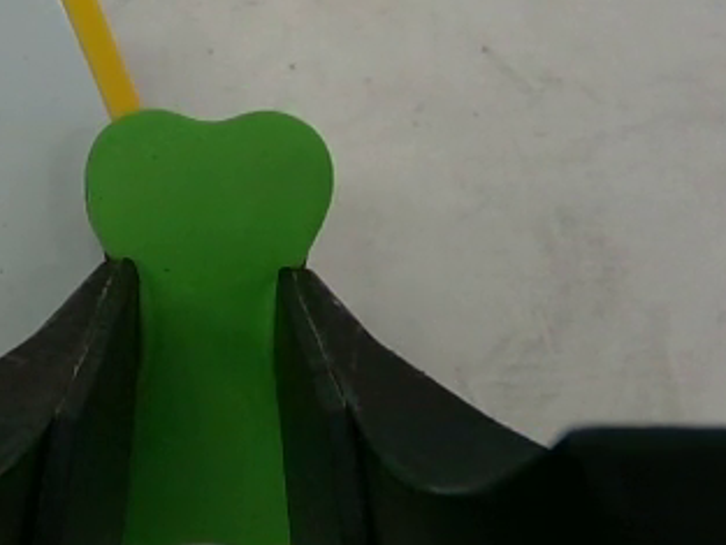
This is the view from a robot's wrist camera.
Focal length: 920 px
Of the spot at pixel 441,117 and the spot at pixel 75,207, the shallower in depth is the spot at pixel 75,207.
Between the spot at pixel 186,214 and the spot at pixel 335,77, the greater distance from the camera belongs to the spot at pixel 335,77.
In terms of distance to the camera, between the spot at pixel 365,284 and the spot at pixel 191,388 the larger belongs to the spot at pixel 365,284.
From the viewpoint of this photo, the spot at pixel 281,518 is 153 millimetres away.
